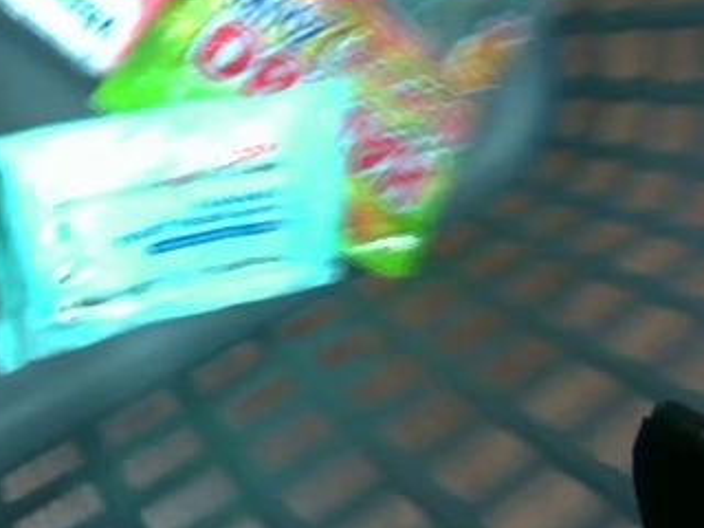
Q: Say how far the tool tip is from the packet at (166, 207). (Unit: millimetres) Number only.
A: 148
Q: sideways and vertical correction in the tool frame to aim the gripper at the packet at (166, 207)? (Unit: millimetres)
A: left 38 / down 37
